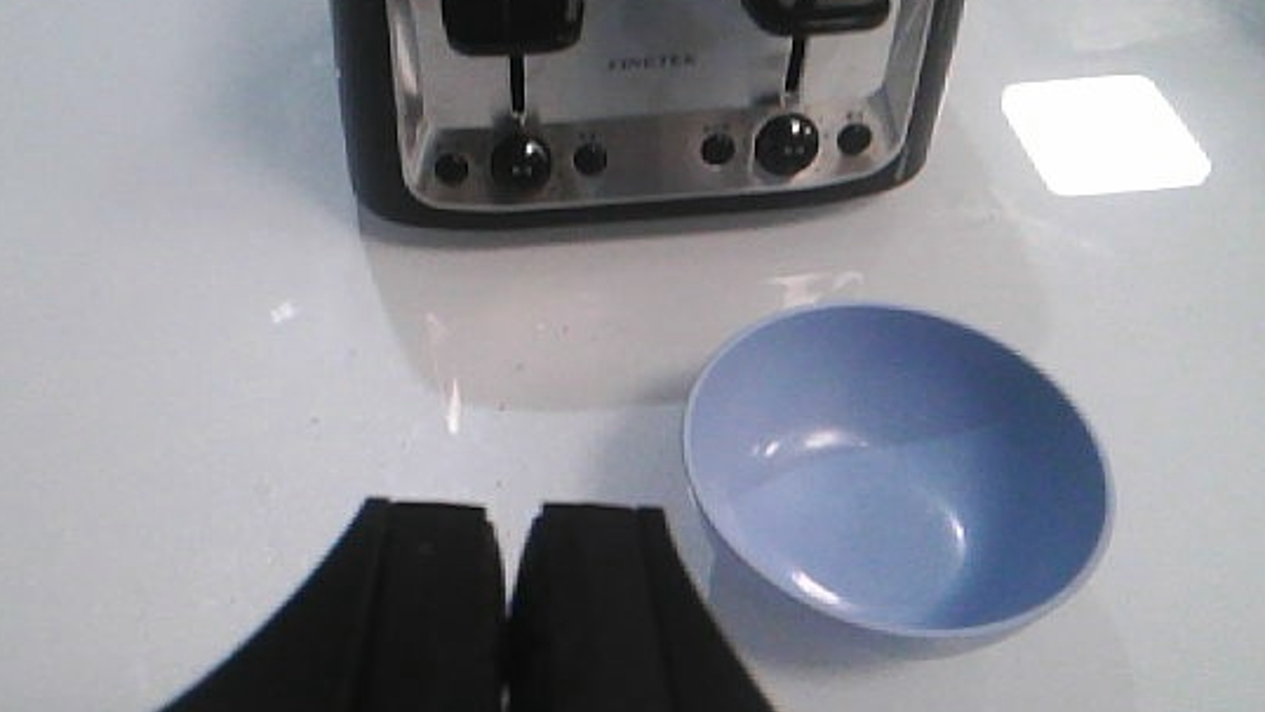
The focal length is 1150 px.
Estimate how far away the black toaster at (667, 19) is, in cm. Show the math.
Physical size ≈ 24.7 cm
Endpoints: (335, 19), (958, 19)
Apparent size = 958 − 335 = 623 px
Distance from the camera = focal length × physical size / apparent size = 1150 × 24.7 / 623 = 45.6 cm
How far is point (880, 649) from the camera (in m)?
0.35
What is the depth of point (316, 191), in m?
0.56
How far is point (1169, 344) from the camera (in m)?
0.47
